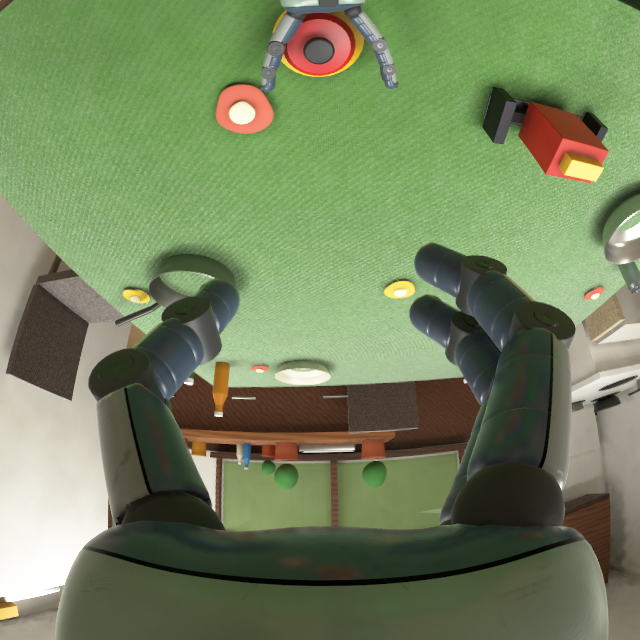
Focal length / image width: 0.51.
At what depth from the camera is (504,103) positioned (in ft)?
1.100

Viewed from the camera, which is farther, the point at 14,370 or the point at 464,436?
the point at 464,436

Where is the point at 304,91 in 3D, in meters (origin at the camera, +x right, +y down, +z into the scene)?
(-0.023, -0.332, 0.389)

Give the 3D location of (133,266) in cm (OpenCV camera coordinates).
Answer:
(-49.7, -14.3, 75.6)

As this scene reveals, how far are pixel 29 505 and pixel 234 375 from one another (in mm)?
1465

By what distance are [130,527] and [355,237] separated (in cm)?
70.2

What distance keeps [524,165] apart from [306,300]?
67.4cm

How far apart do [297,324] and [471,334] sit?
39.14 inches

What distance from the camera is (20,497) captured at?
0.992 metres

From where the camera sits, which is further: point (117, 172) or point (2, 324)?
point (2, 324)

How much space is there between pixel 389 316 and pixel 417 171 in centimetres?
58.3

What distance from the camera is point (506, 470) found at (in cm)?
3.9

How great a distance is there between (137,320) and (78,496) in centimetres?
149.3

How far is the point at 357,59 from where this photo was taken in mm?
341

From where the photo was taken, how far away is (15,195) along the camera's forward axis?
464 millimetres

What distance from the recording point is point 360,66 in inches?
13.83

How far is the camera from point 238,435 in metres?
2.216

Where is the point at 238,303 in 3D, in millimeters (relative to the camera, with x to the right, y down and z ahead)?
(-33, -7, 126)

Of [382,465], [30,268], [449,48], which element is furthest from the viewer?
[382,465]

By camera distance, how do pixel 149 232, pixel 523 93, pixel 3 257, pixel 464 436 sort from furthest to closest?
pixel 464 436 → pixel 3 257 → pixel 149 232 → pixel 523 93

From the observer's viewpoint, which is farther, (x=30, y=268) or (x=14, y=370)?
(x=30, y=268)

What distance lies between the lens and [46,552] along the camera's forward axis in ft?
3.346

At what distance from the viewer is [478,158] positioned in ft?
1.588
